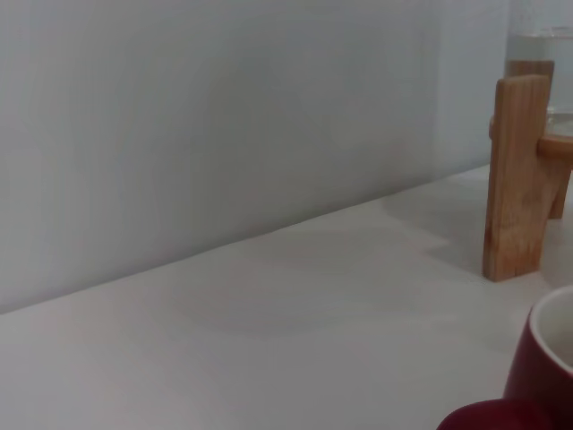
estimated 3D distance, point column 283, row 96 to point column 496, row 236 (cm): 21.1
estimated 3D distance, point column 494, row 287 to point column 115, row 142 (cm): 29.2
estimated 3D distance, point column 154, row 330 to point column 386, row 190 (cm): 32.1
